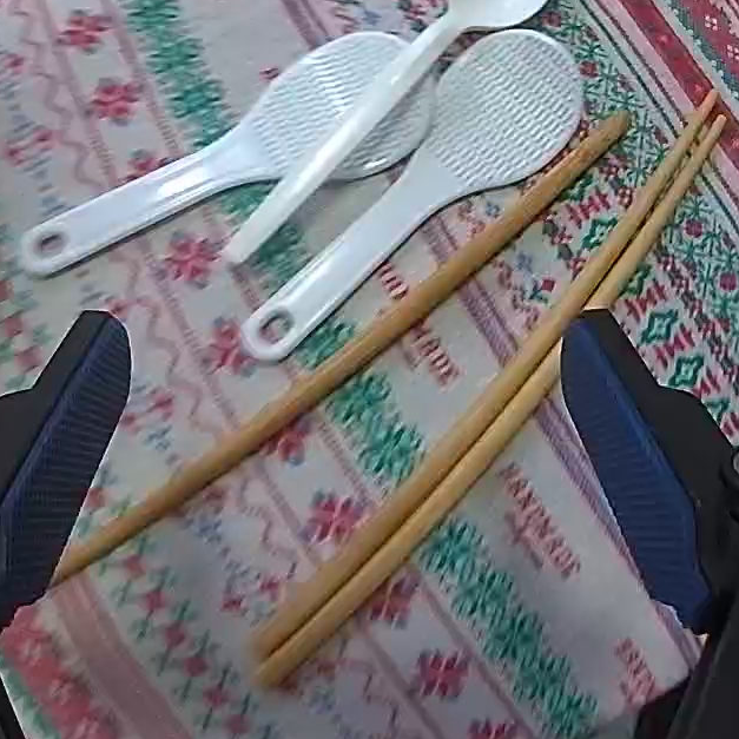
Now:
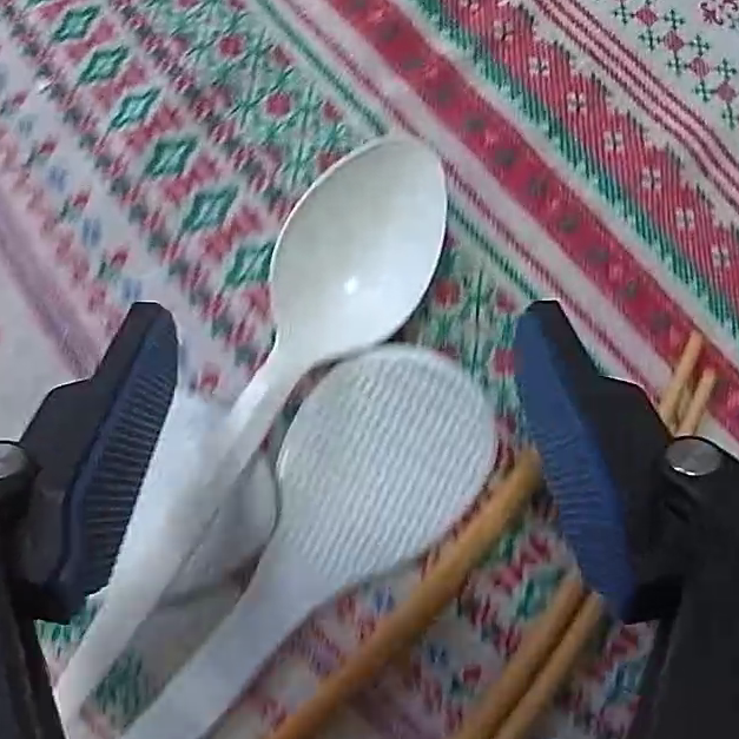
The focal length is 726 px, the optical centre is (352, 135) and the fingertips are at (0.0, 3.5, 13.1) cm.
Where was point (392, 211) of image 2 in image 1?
out of view
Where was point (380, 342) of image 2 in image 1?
[513, 26]
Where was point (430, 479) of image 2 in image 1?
[535, 126]
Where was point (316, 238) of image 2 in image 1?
out of view
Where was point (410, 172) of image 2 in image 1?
out of view
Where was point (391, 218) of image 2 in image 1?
out of view
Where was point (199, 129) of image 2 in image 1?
out of view
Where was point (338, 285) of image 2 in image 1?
out of view
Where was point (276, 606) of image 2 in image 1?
[414, 200]
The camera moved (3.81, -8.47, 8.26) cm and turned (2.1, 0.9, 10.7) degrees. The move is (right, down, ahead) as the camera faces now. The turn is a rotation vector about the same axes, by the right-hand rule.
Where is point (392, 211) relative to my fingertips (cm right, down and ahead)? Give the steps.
Same point in image 1: out of view, so can't triangulate
Depth by eye ~ 16.9 cm
Right of the camera = (x - centre x) * depth / focal length = (392 - 352) * 16.9 / 726 = 0.9 cm
Down from the camera = (y - centre y) * depth / focal length = (211 - 135) * 16.9 / 726 = 1.8 cm
Offset = (right, down, depth) - fingertips = (0.9, 1.8, 16.9) - (0.0, 3.5, 13.1) = (0.9, -1.7, 3.8) cm
Would closing now pinch that exact spot? no
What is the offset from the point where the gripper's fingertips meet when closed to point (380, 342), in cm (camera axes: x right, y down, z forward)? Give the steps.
Same point in image 1: (513, 26)
Lens distortion: small
Without the rotation = (513, 26) rotated by (-2.1, -0.9, -10.7) degrees = (480, 27)
Disparity in y = 27 - 342 = -315 px
Pixels from centre = 27 - 135 = -108 px
Depth = (focal length * move down - pixels from centre * move ahead) / disparity = (726 * (-8.47) - (-108) * 8.26) / (-315) = (-6149.22 - (-892.08)) / (-315) = -5257.14 / (-315) = 16.7 cm
Right of the camera = (x - centre x) * depth / focal length = (380 - 352) * 16.7 / 726 = 0.6 cm
Down from the camera = (y - centre y) * depth / focal length = (342 - 135) * 16.7 / 726 = 4.8 cm
Offset = (right, down, depth) - fingertips = (0.6, 4.8, 16.7) - (0.0, 3.5, 13.1) = (0.6, 1.3, 3.6) cm
Would closing now pinch that exact spot? no
